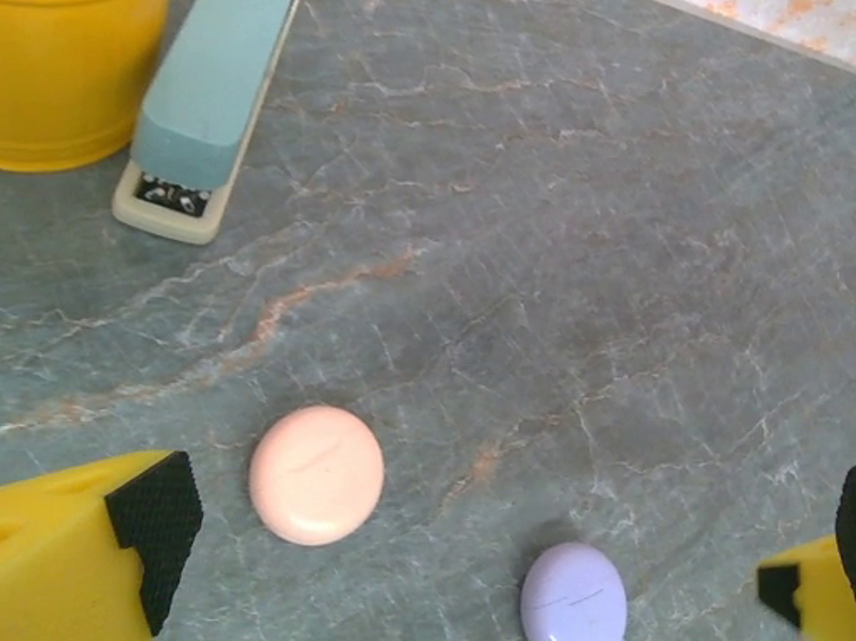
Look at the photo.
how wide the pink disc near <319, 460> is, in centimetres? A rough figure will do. Somewhere near 5 cm.
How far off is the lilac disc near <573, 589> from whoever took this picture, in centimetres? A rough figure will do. Estimated at 27 cm.
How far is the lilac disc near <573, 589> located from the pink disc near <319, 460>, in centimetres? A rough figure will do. Roughly 12 cm in a straight line.
